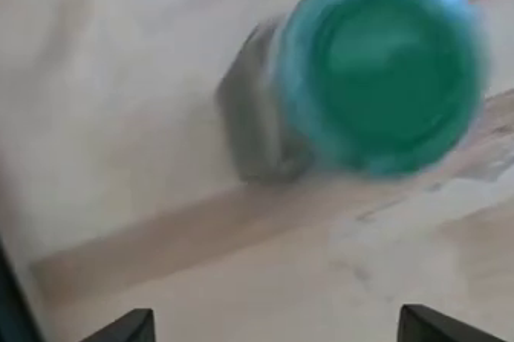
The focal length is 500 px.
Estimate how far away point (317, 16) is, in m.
0.094
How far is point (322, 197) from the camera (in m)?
0.204
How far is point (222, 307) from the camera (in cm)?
20.5
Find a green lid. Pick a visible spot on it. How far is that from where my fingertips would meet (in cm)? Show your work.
Where the fingertips would meet: pixel (273, 322), depth ≈ 11.0 cm
Green lid: pixel (378, 57), depth ≈ 9.4 cm
Ahead = object depth − fingertip depth = 9.4 − 11.0 = -1.6 cm
Right of the fingertips ≈ 1.9 cm
Down from the fingertips ≈ -5.3 cm
Straight-line distance = √(ahead² + right² + down²) = √((-1.6)² + 1.9² + (-5.3)²) = 5.9 cm
